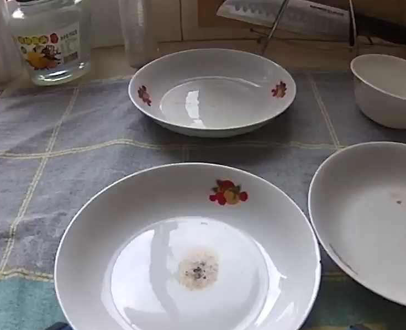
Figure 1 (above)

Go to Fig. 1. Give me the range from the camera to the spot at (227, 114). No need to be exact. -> 0.45m
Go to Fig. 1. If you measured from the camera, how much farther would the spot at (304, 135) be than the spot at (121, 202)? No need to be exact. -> 0.10m
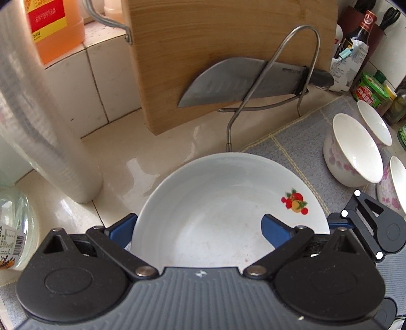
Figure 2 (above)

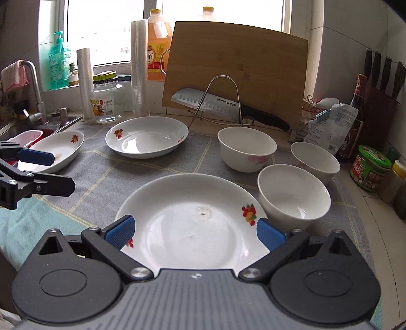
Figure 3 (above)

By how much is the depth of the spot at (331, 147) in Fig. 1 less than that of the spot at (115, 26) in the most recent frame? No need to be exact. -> 0.14m
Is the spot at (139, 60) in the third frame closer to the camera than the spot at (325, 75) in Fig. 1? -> yes
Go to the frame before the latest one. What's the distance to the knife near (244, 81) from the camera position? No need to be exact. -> 0.16m
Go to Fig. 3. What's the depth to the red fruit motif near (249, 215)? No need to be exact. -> 0.23m
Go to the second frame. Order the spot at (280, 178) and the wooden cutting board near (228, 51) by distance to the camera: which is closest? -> the wooden cutting board near (228, 51)
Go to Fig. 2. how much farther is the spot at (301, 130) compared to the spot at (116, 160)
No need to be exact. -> 0.06m
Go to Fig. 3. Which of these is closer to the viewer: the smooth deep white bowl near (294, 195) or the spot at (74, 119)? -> the smooth deep white bowl near (294, 195)
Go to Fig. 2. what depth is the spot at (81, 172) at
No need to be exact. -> 0.14m
